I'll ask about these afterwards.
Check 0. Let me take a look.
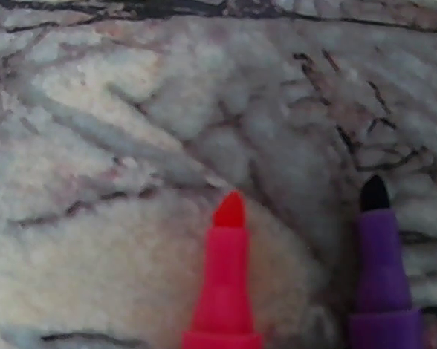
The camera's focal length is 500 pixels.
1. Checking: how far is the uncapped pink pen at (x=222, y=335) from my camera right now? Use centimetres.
Approximately 8.4 cm
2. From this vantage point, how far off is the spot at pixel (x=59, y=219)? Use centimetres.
Approximately 10.2 cm
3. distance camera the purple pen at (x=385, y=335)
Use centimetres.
Approximately 8.6 cm
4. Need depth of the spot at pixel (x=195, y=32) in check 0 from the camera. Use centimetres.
Approximately 11.1 cm
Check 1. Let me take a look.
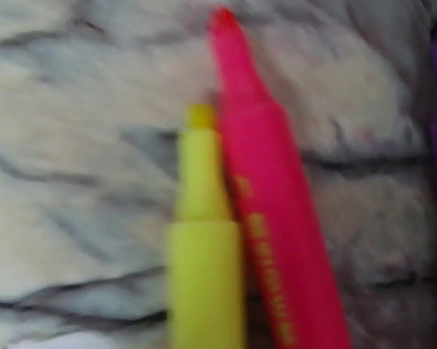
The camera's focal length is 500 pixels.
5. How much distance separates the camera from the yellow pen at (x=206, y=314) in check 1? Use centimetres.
Approximately 9.5 cm
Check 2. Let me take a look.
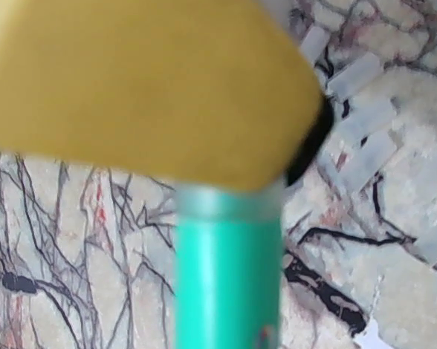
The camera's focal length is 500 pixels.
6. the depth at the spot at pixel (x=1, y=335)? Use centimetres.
Approximately 34.5 cm
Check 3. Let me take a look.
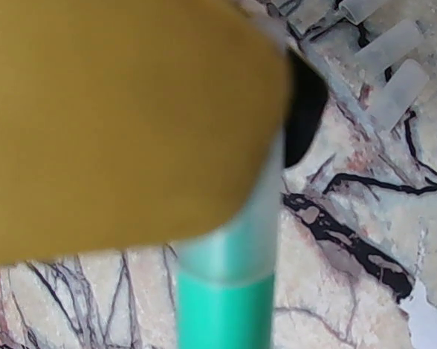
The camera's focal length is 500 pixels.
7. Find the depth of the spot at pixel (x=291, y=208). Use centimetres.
Approximately 23.6 cm
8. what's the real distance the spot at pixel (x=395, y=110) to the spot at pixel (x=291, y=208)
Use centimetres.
Approximately 7.0 cm
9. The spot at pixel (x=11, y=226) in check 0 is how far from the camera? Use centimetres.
Approximately 10.1 cm
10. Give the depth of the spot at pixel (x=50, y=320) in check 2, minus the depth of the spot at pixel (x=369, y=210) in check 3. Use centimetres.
10.8 cm
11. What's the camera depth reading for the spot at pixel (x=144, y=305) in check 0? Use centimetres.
Approximately 9.8 cm
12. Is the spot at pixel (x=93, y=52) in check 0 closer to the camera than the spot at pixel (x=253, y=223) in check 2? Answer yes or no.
No
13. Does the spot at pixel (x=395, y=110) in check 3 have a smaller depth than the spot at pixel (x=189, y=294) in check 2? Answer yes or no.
No
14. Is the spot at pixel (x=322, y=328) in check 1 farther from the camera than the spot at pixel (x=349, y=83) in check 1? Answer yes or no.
No
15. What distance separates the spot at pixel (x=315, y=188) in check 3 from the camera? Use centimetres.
Approximately 23.4 cm
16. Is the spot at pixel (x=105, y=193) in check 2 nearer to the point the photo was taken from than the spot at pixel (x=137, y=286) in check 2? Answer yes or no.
No
